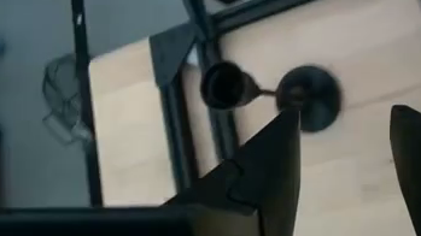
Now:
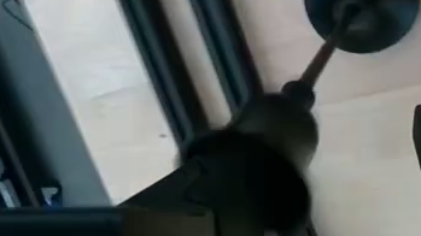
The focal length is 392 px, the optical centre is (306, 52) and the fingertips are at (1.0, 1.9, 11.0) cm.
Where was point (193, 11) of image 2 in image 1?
[206, 105]
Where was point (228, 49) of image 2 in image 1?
[224, 131]
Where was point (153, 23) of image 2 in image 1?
[179, 111]
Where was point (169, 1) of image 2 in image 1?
[191, 100]
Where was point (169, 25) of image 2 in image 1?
[188, 114]
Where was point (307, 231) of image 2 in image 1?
out of view
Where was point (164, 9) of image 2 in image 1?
[187, 104]
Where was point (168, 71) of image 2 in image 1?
[182, 144]
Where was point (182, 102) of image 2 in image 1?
[187, 167]
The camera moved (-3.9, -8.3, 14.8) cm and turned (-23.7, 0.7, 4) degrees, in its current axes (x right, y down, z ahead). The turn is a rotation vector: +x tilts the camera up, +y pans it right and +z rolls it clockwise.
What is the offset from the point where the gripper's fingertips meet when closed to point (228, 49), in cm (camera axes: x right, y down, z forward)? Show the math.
Same point in image 1: (224, 131)
Lens distortion: small
Corrected for the turn = (224, 131) rotated by (23.7, -0.7, -4) degrees = (219, -28)
Shift in y = -28 - 49 = -77 px
Pixels from centre = -28 - 52 = -80 px
Depth = (focal length * move down - pixels from centre * move ahead) / shift = (392 * (-8.3) - (-80) * 14.8) / (-77) = (-3253.6 - (-1184)) / (-77) = -2069.6 / (-77) = 26.9 cm
Right of the camera = (x - centre x) * depth / focal length = (228 - 306) * 26.9 / 392 = -5.4 cm
Down from the camera = (y - centre y) * depth / focal length = (49 - 52) * 26.9 / 392 = -0.2 cm
From the fingertips = (right, down, depth) - fingertips = (-5.4, -0.2, 26.9) - (1.0, 1.9, 11.0) = (-6.4, -2.1, 15.9) cm
Is that point where the fingertips would close? no
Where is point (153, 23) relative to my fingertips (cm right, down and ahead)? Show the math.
Same point in image 1: (179, 111)
Lens distortion: small
Corrected for the turn = (179, 111) rotated by (23.7, -0.7, -4) degrees = (170, -45)
Shift in y = -45 - 23 = -68 px
Pixels from centre = -45 - 52 = -97 px
Depth = (focal length * move down - pixels from centre * move ahead) / shift = (392 * (-8.3) - (-97) * 14.8) / (-68) = (-3253.6 - (-1435.6)) / (-68) = -1818 / (-68) = 26.7 cm
Right of the camera = (x - centre x) * depth / focal length = (153 - 306) * 26.7 / 392 = -10.4 cm
Down from the camera = (y - centre y) * depth / focal length = (23 - 52) * 26.7 / 392 = -2.0 cm
From the fingertips = (right, down, depth) - fingertips = (-10.4, -2.0, 26.7) - (1.0, 1.9, 11.0) = (-11.4, -3.9, 15.7) cm
Is that point where the fingertips would close? no
